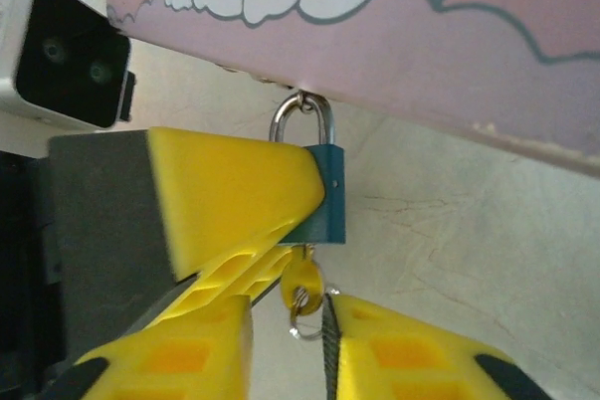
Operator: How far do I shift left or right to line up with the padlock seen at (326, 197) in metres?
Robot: 0.010 metres right.
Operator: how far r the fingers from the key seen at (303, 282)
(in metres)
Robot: 0.015 metres.
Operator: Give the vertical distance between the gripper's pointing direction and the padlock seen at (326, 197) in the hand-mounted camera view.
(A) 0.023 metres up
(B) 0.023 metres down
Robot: (A) 0.023 metres up
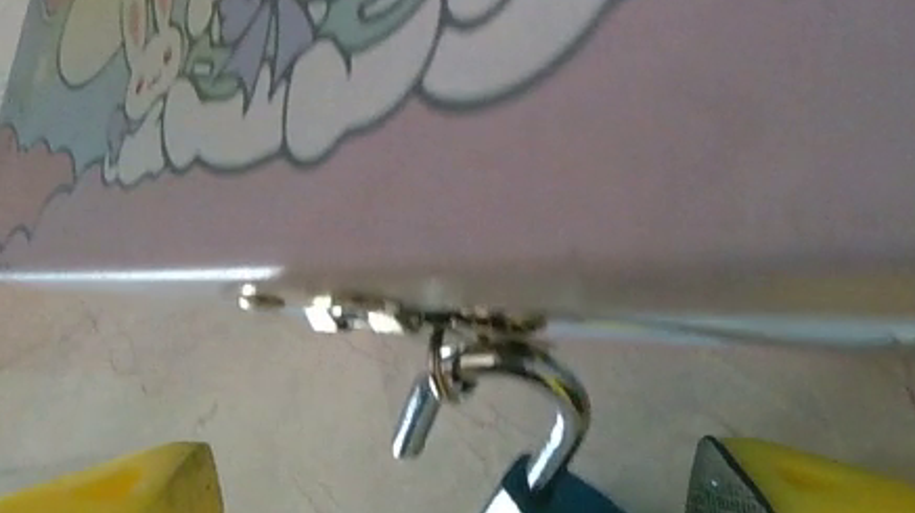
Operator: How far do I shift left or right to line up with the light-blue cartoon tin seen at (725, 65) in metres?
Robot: 0.013 metres right.
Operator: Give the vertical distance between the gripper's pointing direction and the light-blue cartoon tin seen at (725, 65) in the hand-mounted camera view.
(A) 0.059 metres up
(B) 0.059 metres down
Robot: (A) 0.059 metres up
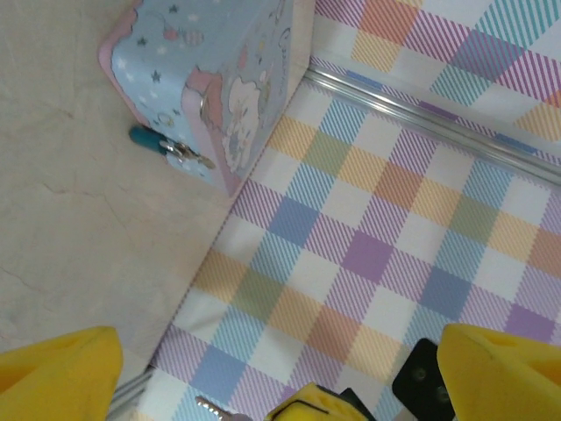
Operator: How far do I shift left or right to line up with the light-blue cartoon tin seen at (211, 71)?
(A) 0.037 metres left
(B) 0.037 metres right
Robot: (A) 0.037 metres left
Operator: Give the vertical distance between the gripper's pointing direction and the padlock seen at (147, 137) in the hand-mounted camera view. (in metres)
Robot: 0.006 metres up.
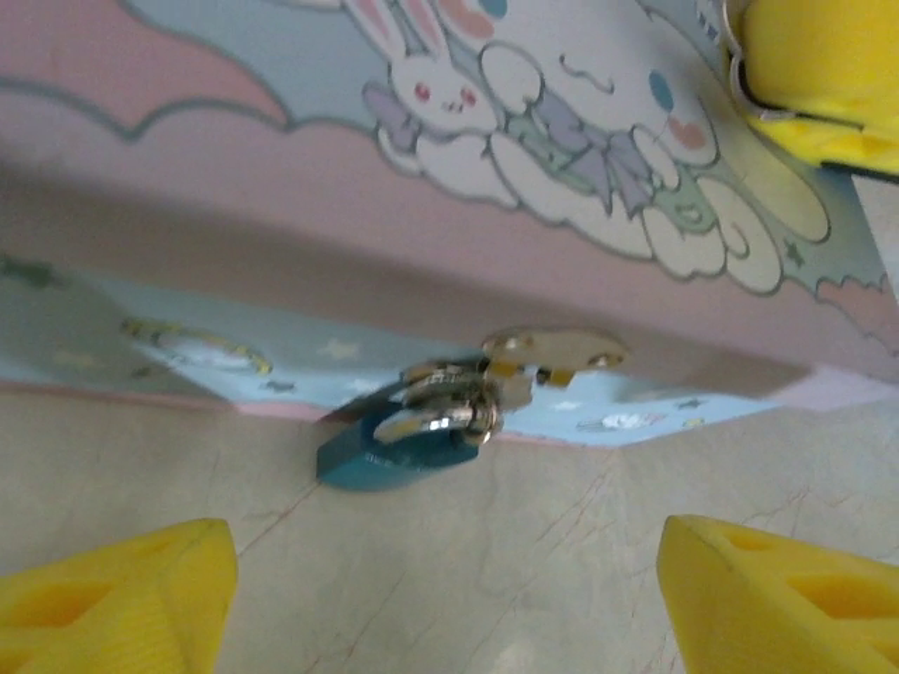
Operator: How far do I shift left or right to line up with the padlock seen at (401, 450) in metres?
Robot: 0.008 metres left.
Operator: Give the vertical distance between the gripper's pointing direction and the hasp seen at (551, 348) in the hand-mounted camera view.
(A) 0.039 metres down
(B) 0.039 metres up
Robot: (B) 0.039 metres up
